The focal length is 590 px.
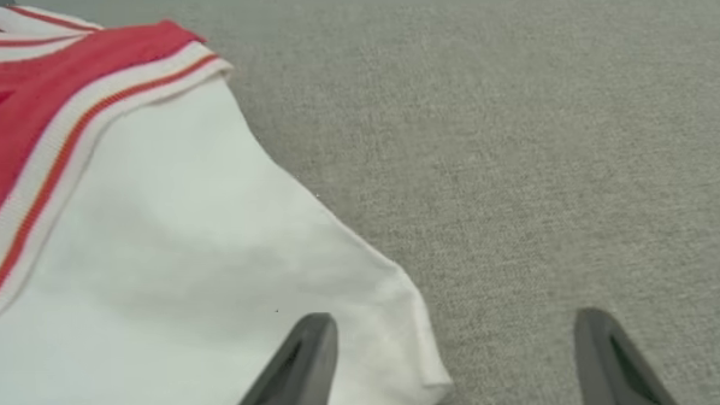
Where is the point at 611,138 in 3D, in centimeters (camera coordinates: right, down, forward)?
(8.6, -2.2, 19.9)

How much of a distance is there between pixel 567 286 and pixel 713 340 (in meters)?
0.04

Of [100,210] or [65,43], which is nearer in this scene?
[100,210]

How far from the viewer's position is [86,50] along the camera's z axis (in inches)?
7.43

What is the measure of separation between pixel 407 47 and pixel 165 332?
0.16 m

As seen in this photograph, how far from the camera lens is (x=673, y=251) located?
6.17 inches

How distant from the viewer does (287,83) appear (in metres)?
0.24

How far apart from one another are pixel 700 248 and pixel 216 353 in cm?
13.2

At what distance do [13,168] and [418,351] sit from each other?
0.387 feet

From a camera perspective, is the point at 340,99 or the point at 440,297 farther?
the point at 340,99

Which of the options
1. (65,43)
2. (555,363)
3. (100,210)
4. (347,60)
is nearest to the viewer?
(555,363)

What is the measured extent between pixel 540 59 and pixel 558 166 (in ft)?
0.24

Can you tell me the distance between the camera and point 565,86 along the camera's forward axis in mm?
228

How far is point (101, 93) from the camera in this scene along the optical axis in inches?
6.77

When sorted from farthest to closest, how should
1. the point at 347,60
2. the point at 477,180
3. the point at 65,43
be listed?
the point at 347,60, the point at 65,43, the point at 477,180

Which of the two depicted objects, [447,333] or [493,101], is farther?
[493,101]

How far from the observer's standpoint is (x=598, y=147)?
0.20m

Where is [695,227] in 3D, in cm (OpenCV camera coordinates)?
(9.8, 0.7, 16.4)

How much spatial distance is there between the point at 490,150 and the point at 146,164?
105 millimetres

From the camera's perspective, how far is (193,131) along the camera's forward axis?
0.540 ft

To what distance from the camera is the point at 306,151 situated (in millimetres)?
205

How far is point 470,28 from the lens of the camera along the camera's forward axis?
27.2cm

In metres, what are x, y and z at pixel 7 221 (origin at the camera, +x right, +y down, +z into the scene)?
(-0.090, 0.005, 0.164)
